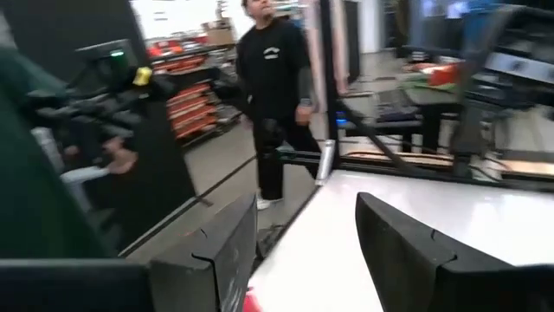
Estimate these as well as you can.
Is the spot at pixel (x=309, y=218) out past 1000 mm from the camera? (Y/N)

N.

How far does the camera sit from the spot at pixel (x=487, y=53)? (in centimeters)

16.5 cm.

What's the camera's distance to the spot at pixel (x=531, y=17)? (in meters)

0.152 m.

